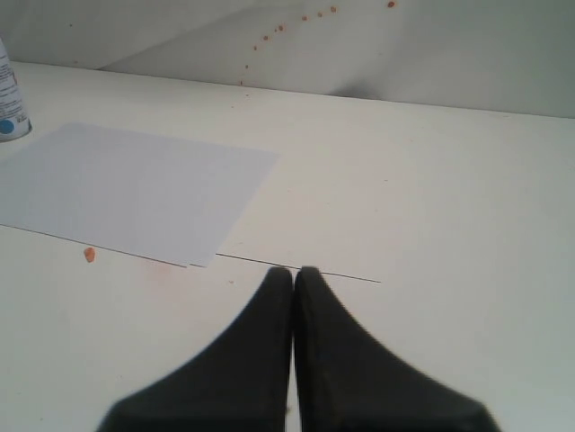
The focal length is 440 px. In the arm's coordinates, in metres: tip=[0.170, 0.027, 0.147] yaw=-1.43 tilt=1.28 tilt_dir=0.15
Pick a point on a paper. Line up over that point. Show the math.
Paper: at (160, 198)
Spot straight below the gripper: below the image
Error right in the image ~ -0.133 m
Error up in the image ~ 0.297 m
Image right, in the arm's axes = (cos(yaw), sin(yaw)) = (cos(-1.43), sin(-1.43)) = (0.140, -0.990)
Image up, in the arm's axes = (-sin(yaw), cos(yaw)) = (0.990, 0.140)
Move = error right * image right + error up * image up = -0.133 * (0.140, -0.990) + 0.297 * (0.990, 0.140) = (0.275, 0.173) m
Target = tip + move = (0.170, 0.027) + (0.275, 0.173) = (0.445, 0.200) m
Length of the move = sqrt(0.275**2 + 0.173**2) = 0.325 m
Lined up before moving (within 0.02 m)? 0.325 >= 0.02, so no
